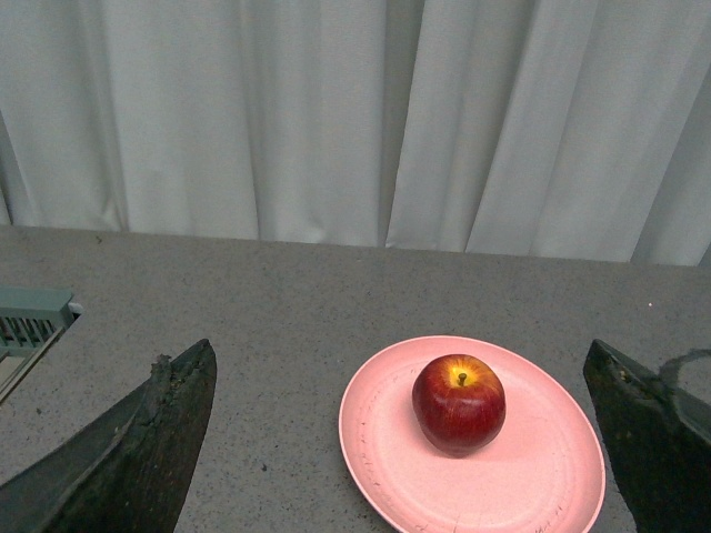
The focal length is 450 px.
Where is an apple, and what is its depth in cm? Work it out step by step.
Pixel: (459, 405)
Edges: (437, 357), (481, 446)
Size in the image = sqrt((481 - 437)**2 + (446 - 357)**2) = 99 px
True size ~ 7.9 cm
Depth = focal length * true size / size in the image = 450 * 7.9 / 99 = 35.9 cm
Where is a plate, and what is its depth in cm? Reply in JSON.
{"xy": [533, 466], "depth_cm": 38.2}
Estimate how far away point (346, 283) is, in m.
0.611
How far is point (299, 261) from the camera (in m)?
0.653
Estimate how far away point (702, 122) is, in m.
0.603
